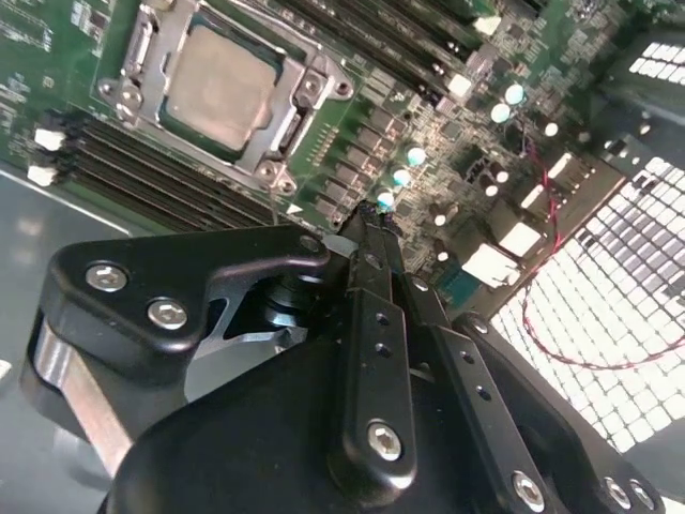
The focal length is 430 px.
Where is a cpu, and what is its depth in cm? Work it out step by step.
Pixel: (219, 87)
Edges: (177, 66), (266, 114)
Size in pixels = √((266 - 177)² + (114 - 66)²) = 101 px
Actual size ≈ 4.3 cm
Distance from the camera = focal length × actual size / size in pixels = 430 × 4.3 / 101 = 18.3 cm
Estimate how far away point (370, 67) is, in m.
0.187
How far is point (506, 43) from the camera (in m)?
0.179
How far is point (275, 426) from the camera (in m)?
0.064
